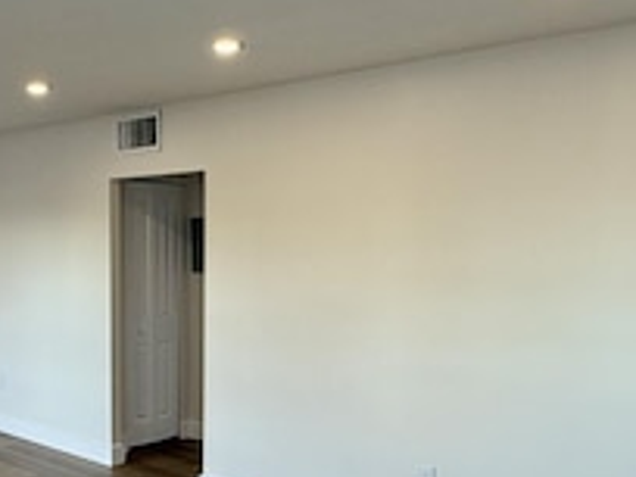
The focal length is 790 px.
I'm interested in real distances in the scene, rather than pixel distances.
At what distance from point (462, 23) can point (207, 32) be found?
1.03 metres

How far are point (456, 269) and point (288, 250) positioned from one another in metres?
0.99

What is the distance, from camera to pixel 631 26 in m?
3.55

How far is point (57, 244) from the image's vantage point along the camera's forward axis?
569 cm

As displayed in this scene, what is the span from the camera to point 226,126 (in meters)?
4.75

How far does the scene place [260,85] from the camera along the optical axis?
14.9 feet

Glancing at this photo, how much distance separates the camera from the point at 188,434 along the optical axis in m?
6.27

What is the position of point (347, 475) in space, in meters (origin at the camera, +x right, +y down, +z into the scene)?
(0.13, 1.30, 4.26)

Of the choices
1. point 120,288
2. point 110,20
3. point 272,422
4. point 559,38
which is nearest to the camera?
point 110,20

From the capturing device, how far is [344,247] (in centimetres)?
427

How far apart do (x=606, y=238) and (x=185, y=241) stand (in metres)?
3.43

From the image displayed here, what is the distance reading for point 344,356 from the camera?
4.28 metres

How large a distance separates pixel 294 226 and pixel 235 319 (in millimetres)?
723

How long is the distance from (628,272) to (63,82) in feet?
9.52

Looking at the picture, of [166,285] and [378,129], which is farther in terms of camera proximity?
[166,285]

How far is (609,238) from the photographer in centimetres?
358

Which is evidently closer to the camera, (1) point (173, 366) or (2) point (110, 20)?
(2) point (110, 20)

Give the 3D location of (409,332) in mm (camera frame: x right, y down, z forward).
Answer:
(413, 485, 4063)

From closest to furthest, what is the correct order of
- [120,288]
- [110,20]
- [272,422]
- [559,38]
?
[110,20]
[559,38]
[272,422]
[120,288]

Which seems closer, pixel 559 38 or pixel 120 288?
pixel 559 38

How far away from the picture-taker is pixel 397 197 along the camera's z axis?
13.5 ft

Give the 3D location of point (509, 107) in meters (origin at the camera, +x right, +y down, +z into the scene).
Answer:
(0.79, -0.55, 3.80)

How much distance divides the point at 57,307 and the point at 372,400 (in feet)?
9.00
